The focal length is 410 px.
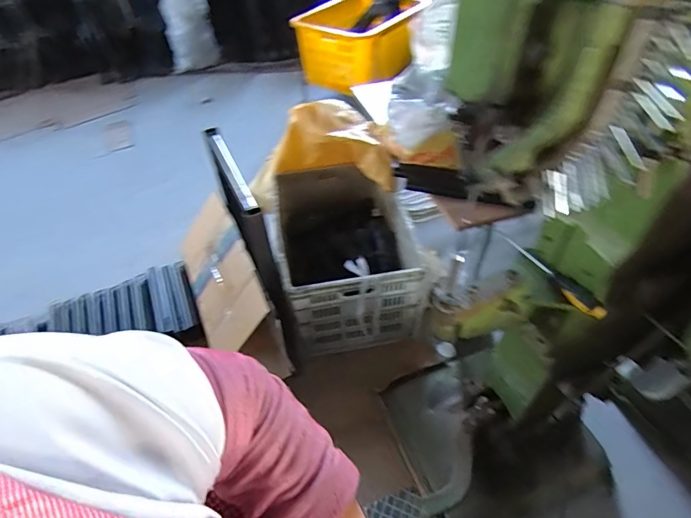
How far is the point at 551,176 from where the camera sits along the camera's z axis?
0.394m

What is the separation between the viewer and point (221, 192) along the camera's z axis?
4.431ft

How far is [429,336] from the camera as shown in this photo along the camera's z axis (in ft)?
5.200

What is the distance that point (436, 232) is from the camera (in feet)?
5.923

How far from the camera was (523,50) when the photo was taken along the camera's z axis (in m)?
0.344

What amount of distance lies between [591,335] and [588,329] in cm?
2.6

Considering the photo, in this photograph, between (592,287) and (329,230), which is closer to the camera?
(592,287)

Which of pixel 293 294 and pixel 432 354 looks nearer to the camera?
pixel 293 294

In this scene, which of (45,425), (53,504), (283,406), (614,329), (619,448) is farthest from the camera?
(619,448)

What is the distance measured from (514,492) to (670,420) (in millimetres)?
590

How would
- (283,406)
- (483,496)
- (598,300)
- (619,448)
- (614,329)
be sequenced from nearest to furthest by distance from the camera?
(283,406)
(598,300)
(614,329)
(483,496)
(619,448)

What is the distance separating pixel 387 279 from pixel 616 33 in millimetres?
1105

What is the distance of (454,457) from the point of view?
3.907ft

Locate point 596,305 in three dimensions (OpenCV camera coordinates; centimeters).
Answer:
(43.3, 8.1, 71.3)

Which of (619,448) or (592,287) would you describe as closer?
(592,287)

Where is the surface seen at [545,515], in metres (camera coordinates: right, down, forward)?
(0.553, 0.711, 1.143)

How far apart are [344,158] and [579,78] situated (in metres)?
1.379

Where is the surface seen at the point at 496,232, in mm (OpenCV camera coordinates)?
(415, -74, 1142)

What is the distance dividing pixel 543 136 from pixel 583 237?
1.458 ft

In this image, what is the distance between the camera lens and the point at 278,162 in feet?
5.853

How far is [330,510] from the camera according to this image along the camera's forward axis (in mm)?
315

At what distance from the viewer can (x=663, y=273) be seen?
709mm

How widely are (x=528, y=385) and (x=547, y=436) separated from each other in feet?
0.505
